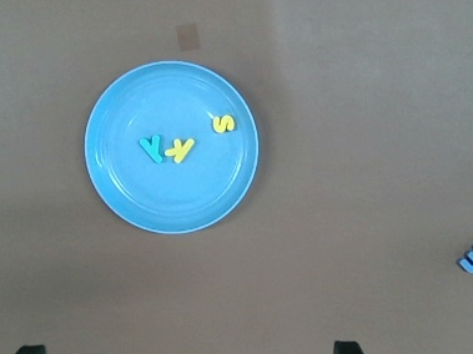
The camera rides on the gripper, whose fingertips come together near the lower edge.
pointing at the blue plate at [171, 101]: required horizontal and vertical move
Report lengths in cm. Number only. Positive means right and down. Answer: -5.1, -10.6
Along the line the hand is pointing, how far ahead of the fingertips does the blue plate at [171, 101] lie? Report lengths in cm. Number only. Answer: 41.0
